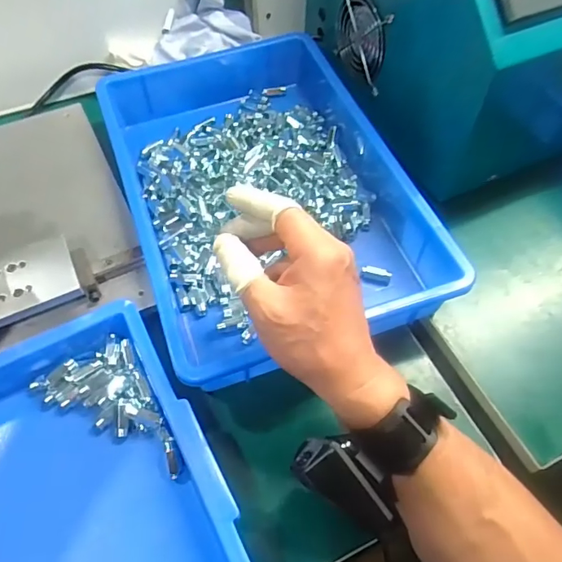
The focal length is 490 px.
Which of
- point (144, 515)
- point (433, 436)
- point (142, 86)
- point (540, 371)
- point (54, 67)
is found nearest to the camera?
point (433, 436)

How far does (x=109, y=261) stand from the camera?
42.6cm

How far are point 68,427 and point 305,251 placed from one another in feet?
0.78

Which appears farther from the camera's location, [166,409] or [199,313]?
[199,313]

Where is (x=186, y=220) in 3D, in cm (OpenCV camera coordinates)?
(-8.6, -5.6, 45.1)

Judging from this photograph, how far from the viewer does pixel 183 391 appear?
0.40 m

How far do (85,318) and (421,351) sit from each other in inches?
11.04

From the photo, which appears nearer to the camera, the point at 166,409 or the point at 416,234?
the point at 166,409

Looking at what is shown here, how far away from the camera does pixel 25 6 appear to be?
554 millimetres

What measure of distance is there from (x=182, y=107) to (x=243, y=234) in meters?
0.30

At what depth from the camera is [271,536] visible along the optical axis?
0.35m

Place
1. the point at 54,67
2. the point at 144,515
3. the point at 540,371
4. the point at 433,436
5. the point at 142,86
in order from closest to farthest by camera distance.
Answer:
the point at 433,436, the point at 144,515, the point at 540,371, the point at 142,86, the point at 54,67

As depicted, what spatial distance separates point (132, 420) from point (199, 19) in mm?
454

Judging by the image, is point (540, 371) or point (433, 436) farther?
point (540, 371)

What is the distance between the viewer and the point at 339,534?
34.2 centimetres

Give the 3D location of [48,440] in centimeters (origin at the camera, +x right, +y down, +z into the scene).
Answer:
(-17.9, 12.2, 37.9)

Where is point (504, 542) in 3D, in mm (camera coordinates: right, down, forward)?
(135, 159, 299)

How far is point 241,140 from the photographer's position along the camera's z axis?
20.52 inches

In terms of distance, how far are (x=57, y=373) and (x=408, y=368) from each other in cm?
28.7

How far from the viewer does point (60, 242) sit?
41.1cm

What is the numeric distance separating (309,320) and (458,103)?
0.26 m

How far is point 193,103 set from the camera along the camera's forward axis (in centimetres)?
58.9

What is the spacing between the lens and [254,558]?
0.34m
